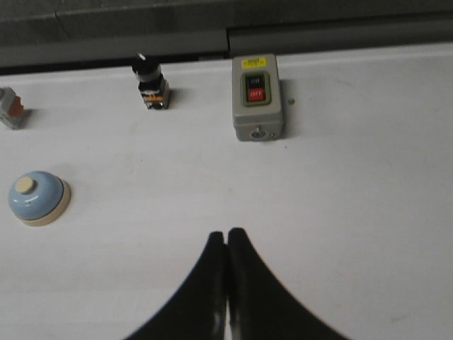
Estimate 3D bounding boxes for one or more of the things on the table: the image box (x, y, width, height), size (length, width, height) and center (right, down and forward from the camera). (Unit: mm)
- blue dome push button: [8, 171, 63, 55]; [58, 44, 42]; [-209, 33, 397] mm
- gray on-off switch box: [232, 55, 51, 86]; [99, 56, 54]; [38, -88, 438] mm

